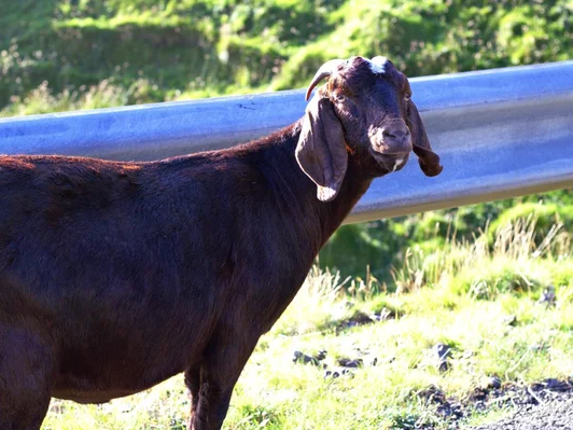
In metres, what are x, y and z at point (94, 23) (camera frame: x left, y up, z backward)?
(3.08, 3.07, -28.45)

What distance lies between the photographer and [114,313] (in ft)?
21.0

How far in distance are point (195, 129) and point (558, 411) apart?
7.06 ft

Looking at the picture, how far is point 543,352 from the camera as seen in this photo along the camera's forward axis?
9.42 meters

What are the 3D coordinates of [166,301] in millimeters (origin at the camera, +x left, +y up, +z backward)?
(447, -321, -6611)

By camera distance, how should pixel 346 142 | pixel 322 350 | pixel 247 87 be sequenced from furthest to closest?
pixel 247 87
pixel 322 350
pixel 346 142

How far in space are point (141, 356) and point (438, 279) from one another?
5.69 metres

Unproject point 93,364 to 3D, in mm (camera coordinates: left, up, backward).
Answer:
(703, -545, -6461)

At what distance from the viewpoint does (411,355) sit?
9.37 metres

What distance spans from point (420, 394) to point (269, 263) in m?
1.88

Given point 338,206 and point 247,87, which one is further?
point 247,87

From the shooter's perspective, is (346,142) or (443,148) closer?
(346,142)

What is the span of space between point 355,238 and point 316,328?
1082 centimetres

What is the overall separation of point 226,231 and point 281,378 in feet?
6.60

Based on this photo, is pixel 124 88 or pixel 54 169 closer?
pixel 54 169

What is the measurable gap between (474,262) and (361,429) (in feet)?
13.9

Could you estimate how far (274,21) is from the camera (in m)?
27.0

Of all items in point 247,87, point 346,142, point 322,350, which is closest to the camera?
point 346,142

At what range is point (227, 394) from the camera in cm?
710

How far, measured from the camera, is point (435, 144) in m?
9.58

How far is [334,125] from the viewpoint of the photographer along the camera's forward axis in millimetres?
7243

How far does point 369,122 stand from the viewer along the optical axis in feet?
23.6

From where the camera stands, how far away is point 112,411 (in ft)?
27.7
